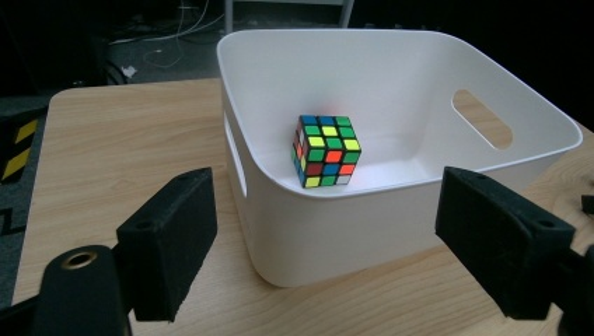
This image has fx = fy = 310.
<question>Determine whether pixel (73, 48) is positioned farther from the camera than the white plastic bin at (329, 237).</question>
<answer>yes</answer>
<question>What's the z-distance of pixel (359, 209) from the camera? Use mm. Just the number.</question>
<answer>170</answer>
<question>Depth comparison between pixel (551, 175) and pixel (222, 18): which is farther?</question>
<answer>pixel (222, 18)</answer>
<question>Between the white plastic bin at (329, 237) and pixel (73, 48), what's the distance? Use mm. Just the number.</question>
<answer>1485</answer>
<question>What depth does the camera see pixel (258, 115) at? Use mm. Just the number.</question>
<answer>314</answer>
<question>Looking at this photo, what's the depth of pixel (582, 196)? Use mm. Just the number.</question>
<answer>384</answer>
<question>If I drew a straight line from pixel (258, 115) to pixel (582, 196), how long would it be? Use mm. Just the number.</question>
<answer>418</answer>
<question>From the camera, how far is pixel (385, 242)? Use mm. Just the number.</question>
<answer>232</answer>
